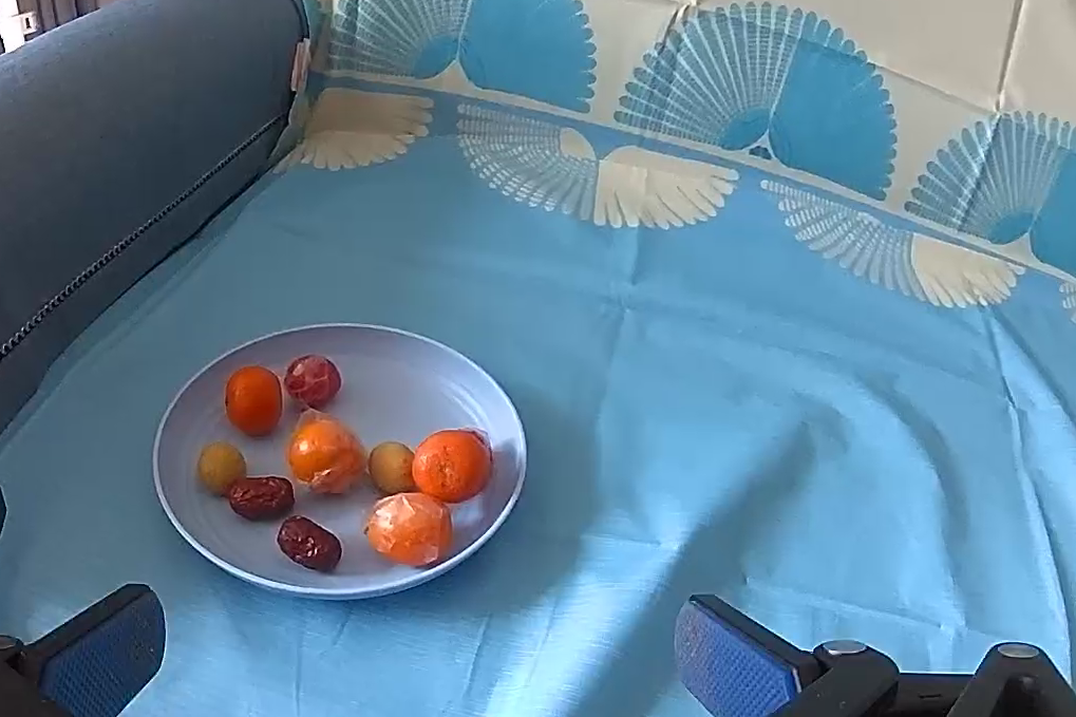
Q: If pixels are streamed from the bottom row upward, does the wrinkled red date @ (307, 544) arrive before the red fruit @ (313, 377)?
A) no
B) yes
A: B
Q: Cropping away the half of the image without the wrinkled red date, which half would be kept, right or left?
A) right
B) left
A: B
